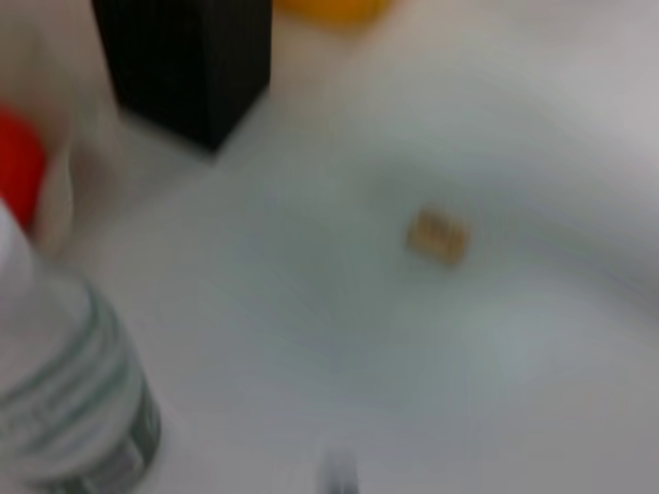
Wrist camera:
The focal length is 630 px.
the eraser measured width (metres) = 0.035
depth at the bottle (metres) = 0.198
